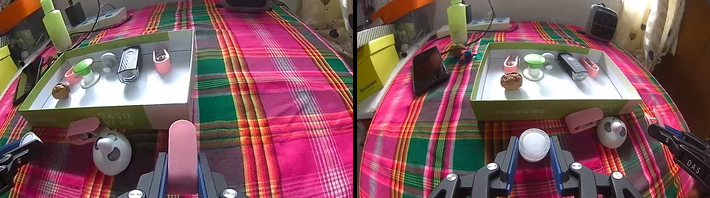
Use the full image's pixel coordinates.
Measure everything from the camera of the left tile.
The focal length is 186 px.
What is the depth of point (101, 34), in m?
0.393
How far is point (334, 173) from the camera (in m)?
0.115
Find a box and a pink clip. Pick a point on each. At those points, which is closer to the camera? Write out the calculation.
Box: at (108, 112), depth ≈ 16.6 cm
Pink clip: at (182, 154), depth ≈ 10.9 cm
Compare the depths: 10.9 < 16.6
Answer: pink clip
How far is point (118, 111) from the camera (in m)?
0.164
